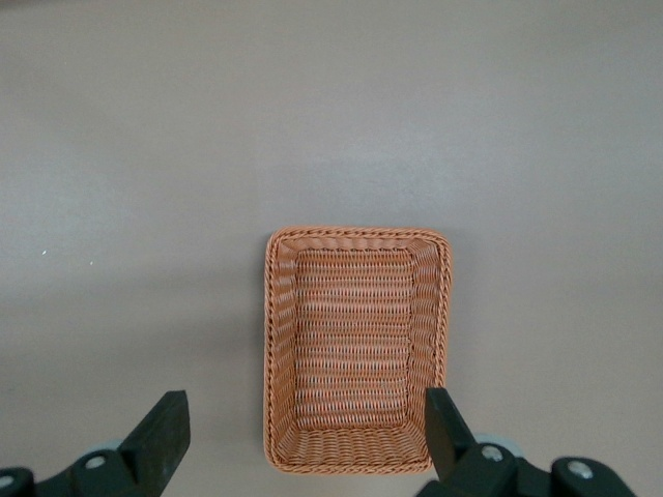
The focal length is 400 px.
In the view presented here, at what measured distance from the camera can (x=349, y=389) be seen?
1.934 ft

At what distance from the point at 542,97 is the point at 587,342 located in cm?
36.4

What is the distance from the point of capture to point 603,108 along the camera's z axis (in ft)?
1.84

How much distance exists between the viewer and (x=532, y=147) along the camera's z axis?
0.57 m

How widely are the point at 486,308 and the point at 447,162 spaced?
220 millimetres

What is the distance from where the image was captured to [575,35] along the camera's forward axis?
55.3cm

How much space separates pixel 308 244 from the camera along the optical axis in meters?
0.56

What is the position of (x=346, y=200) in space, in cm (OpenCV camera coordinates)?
(1.8, -7.1, 57.0)

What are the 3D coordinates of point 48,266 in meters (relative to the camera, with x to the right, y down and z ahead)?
(-0.414, 0.024, 0.575)

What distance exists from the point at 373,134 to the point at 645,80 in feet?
1.28

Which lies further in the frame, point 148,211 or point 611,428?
point 611,428

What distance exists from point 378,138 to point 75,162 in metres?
0.43

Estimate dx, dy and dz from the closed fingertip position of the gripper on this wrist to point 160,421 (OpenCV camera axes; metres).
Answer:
(-0.044, -0.006, -0.039)

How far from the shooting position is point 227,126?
55.7cm

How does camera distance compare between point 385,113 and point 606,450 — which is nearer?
point 385,113

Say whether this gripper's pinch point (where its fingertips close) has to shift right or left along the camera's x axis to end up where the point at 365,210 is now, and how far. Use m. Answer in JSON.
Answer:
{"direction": "right", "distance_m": 0.055}

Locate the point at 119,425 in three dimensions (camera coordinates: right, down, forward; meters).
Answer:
(-0.320, 0.262, 0.593)

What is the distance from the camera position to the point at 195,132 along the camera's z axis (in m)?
0.56

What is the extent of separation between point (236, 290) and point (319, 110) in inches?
11.06

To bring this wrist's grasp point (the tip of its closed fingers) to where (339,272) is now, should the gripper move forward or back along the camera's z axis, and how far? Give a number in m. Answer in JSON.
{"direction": "forward", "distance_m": 0.409}

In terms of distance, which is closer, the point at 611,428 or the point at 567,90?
the point at 567,90

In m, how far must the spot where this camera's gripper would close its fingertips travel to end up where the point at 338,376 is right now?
0.44

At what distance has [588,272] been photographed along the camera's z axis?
584 mm

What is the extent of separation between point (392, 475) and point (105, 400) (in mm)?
445

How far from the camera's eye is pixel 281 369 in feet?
1.81
